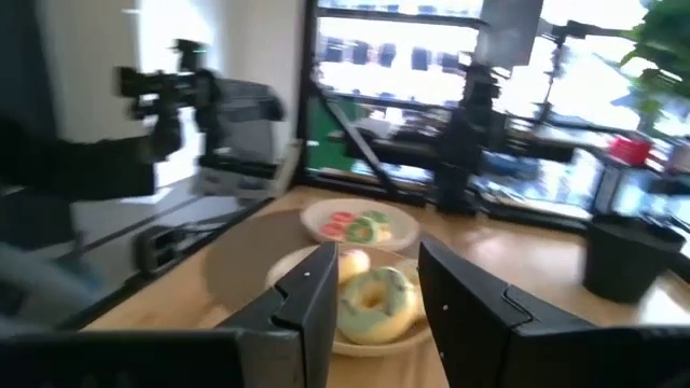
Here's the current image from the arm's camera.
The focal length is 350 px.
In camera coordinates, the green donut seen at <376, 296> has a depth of 35.9 cm.
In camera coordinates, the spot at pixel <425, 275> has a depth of 9.8 cm.
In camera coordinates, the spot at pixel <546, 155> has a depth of 99.5 cm.
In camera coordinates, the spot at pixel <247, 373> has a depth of 3.5 cm.
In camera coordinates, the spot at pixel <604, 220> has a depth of 53.1 cm.
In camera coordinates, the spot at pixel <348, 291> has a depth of 36.8 cm.
